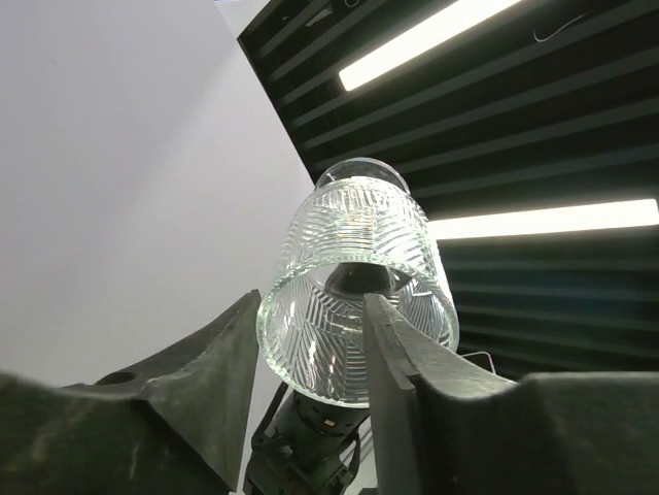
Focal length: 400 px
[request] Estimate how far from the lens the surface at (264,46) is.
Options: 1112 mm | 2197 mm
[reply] 2197 mm
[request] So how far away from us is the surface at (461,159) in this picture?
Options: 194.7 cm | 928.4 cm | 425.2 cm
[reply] 194.7 cm
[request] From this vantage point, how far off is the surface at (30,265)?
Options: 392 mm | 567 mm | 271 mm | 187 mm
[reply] 567 mm
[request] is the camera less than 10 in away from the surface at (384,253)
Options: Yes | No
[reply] Yes
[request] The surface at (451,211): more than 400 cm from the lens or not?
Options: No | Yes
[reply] No
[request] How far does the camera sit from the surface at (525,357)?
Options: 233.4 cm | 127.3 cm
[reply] 233.4 cm
